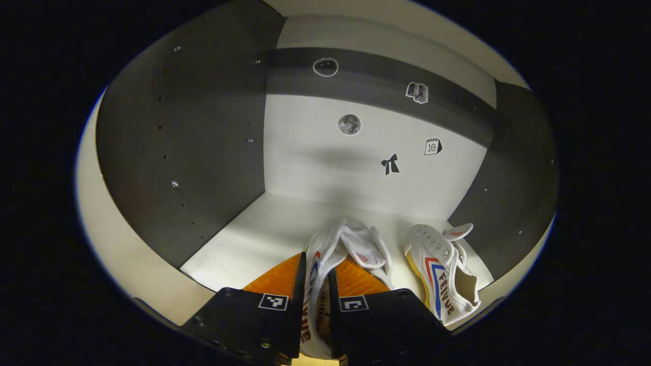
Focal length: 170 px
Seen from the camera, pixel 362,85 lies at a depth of 203 mm.
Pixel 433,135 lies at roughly 229 mm from the camera.
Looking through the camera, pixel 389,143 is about 258 mm away.
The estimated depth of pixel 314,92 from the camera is 225 mm.
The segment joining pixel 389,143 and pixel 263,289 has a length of 282 mm.
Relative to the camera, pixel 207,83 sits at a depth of 108 mm.
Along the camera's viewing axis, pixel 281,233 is 247 mm out.
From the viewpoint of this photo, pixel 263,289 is 71 mm away.
